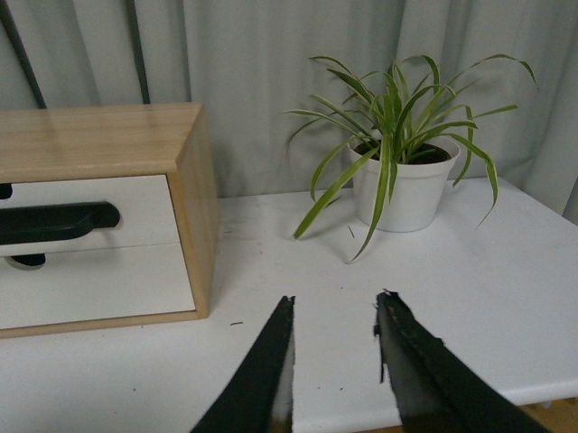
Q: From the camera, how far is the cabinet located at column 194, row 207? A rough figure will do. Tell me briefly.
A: About 42 centimeters.
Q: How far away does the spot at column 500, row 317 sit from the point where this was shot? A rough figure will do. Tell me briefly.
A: 45 centimeters or so.
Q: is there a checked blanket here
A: No.
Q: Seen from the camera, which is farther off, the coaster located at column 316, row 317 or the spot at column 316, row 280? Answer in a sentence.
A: The camera can't see the coaster from here.
